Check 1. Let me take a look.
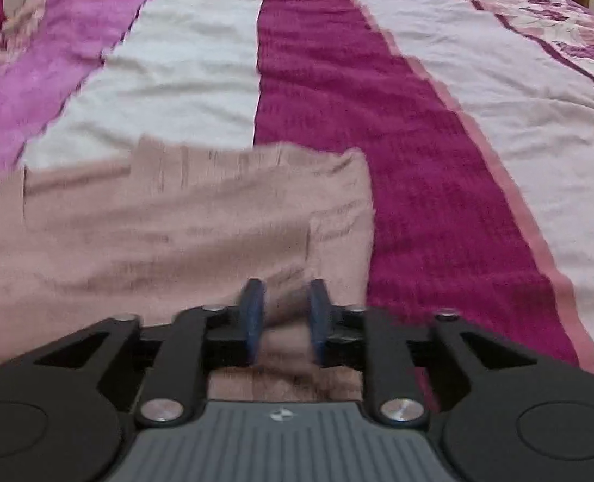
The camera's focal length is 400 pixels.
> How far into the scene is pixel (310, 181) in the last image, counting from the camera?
About 269 mm
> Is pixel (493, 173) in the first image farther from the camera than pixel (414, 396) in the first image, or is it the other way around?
Pixel (493, 173) in the first image
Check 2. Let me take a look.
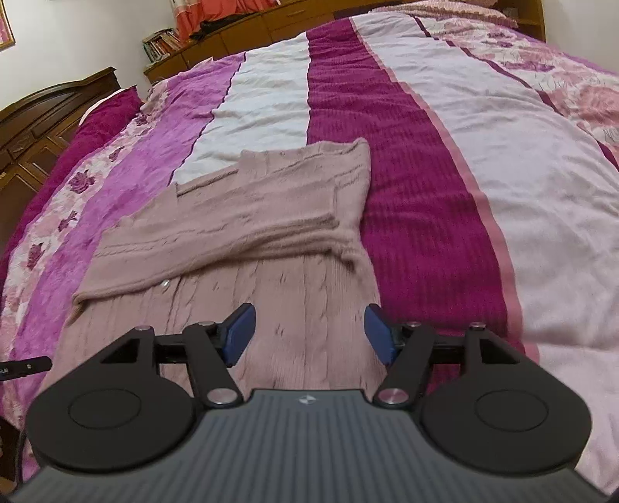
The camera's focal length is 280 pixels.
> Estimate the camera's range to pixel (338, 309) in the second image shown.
About 207 mm
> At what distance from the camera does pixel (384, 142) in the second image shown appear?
About 339 mm
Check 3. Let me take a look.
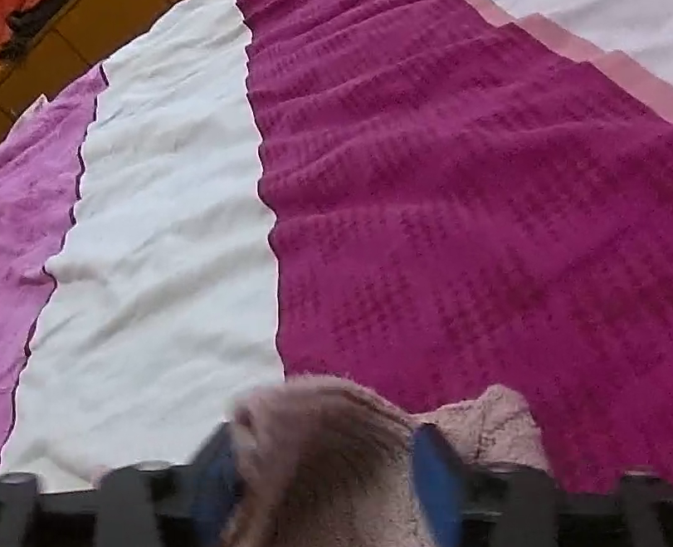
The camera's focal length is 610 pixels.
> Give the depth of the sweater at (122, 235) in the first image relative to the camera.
About 257 mm
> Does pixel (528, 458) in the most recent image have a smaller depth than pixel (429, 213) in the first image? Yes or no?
Yes
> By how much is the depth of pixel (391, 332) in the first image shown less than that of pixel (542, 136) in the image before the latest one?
156 mm
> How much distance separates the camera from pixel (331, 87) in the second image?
About 538 mm
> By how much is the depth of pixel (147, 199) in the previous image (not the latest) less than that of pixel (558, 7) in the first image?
77 mm
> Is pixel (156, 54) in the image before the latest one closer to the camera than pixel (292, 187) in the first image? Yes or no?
No
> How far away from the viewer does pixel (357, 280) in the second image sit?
About 215 mm
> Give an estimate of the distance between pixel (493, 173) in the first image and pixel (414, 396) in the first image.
About 242 mm
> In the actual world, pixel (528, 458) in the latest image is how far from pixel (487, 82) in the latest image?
About 210 mm
